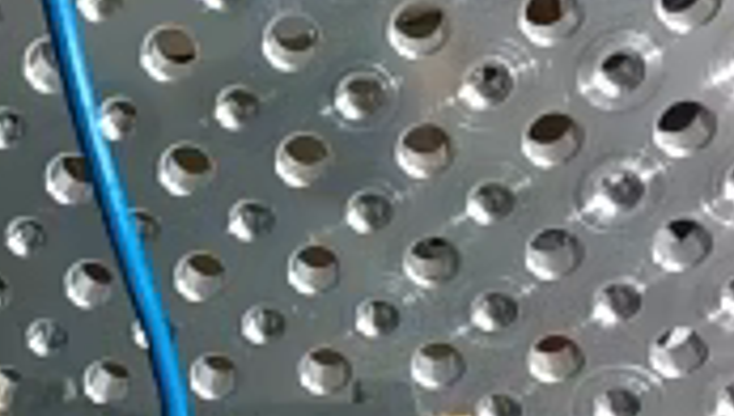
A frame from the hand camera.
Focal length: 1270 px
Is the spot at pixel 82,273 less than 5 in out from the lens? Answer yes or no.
no
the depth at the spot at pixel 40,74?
8.3 in
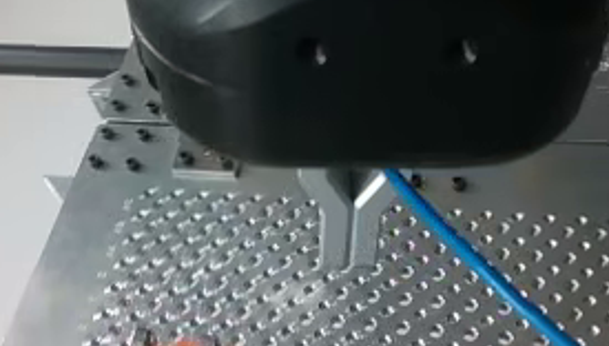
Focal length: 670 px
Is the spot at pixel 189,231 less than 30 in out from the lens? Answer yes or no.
yes
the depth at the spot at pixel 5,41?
70.4 in
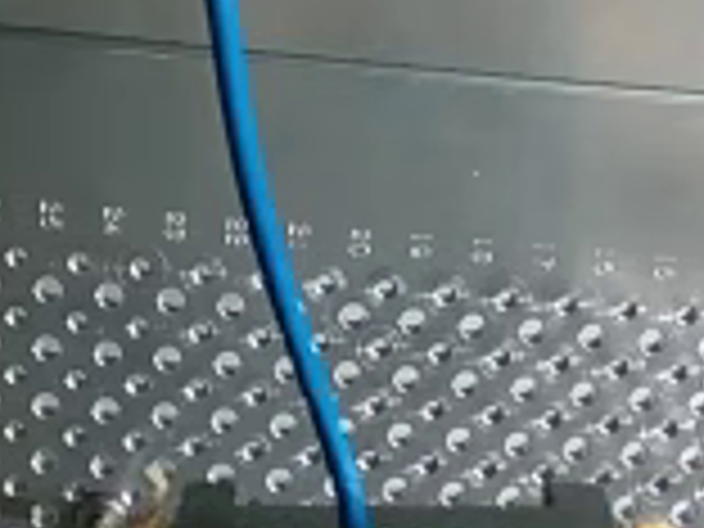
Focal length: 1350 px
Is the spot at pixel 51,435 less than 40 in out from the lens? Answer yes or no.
yes
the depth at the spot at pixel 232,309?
17.7 in
